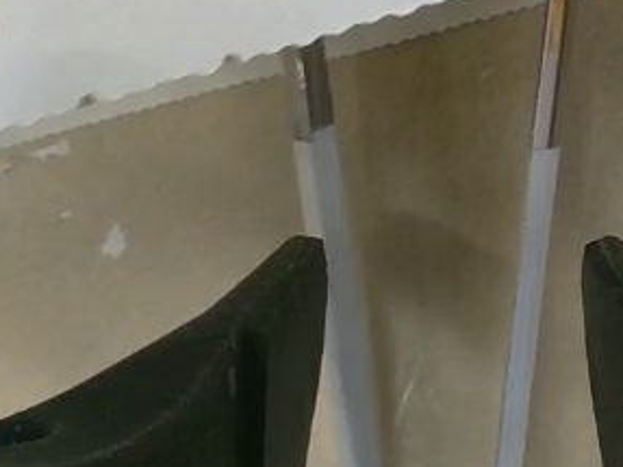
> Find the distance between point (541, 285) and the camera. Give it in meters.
Roughly 0.182 metres from the viewpoint.
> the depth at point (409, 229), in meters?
Close to 0.185 metres.
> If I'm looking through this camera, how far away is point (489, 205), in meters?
Approximately 0.180 metres.
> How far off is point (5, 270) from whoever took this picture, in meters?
Roughly 0.204 metres from the viewpoint.
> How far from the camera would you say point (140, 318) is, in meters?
Somewhere near 0.200 metres.
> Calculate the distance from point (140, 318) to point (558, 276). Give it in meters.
My estimate is 0.085 metres.
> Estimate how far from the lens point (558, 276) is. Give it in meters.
0.181 metres from the camera.
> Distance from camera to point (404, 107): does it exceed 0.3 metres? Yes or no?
No
